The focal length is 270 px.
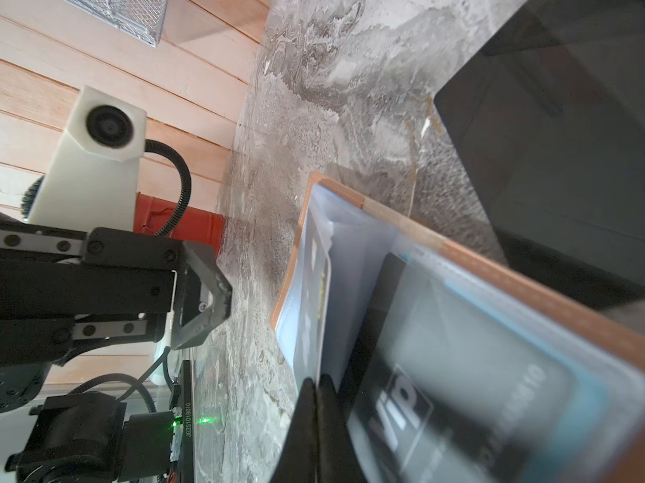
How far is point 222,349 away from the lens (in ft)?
0.944

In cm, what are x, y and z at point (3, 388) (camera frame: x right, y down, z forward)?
(-23.4, 10.1, 19.2)

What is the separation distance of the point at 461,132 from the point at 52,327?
8.24 inches

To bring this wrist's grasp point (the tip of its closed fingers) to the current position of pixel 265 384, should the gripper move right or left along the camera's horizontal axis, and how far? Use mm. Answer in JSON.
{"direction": "left", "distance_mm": 36}

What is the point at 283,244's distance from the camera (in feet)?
0.682

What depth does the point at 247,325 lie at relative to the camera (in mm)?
241

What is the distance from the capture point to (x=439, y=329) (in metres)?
0.081

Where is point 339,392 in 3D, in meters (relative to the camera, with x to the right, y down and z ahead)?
(0.007, 0.059, 0.115)

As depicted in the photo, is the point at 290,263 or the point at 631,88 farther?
the point at 290,263

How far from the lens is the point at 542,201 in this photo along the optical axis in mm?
74

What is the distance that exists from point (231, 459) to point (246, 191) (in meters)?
0.247

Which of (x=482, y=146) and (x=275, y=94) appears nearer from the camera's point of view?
(x=482, y=146)

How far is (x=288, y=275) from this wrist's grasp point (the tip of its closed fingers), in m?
0.093

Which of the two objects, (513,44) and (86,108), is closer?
(513,44)

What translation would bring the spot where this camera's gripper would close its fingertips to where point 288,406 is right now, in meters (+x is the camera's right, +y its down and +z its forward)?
(-0.017, 0.042, 0.065)

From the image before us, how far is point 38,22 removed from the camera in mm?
367

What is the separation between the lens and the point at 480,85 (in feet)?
0.310

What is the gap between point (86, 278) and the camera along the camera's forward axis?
0.499 feet

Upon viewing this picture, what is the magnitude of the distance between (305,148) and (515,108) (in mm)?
146

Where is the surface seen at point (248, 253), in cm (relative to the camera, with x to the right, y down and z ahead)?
(-7.7, 1.1, 27.7)

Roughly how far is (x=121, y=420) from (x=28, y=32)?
0.512 meters

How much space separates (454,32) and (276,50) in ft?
0.942

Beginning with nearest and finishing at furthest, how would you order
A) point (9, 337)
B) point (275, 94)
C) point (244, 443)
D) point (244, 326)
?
point (9, 337) → point (244, 443) → point (244, 326) → point (275, 94)

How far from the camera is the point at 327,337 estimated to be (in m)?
0.110

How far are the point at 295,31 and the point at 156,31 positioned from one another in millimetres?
188

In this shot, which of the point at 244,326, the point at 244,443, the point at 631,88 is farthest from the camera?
the point at 244,326

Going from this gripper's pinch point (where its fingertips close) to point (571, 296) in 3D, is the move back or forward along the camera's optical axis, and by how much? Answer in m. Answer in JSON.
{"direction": "back", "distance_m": 0.030}
